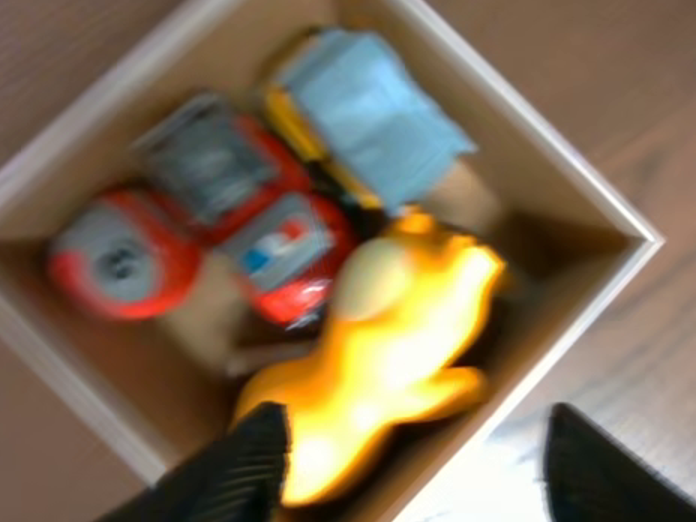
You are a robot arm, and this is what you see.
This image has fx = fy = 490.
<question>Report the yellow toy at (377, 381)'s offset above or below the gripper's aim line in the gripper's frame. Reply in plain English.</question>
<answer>The up/down move of the end effector in its own frame that lines it up with the yellow toy at (377, 381) is 0.058 m down.</answer>
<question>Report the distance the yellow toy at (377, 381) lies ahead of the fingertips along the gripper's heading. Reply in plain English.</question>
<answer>The forward distance from the fingertips along the tool axis to the yellow toy at (377, 381) is 0.081 m.</answer>
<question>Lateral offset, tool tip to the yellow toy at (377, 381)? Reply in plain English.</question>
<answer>The off-center distance of the yellow toy at (377, 381) from the gripper centerline is 0.012 m left.</answer>
